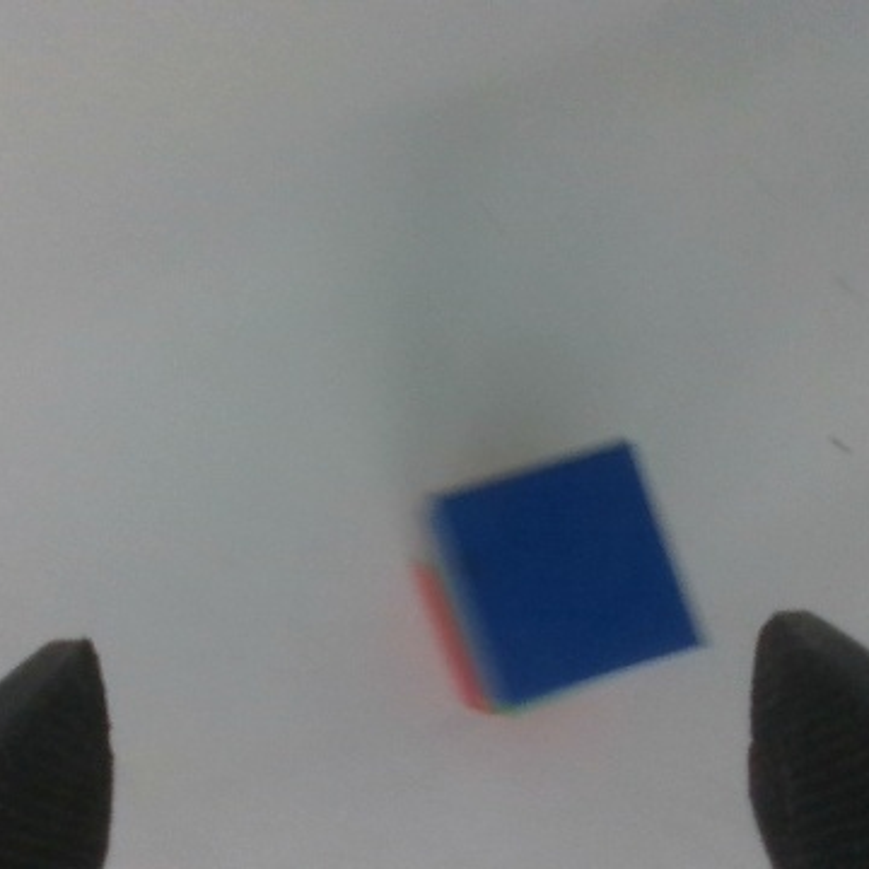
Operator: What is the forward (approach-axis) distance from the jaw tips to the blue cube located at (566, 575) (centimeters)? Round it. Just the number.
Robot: 14
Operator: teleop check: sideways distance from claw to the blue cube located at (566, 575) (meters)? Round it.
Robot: 0.04 to the right
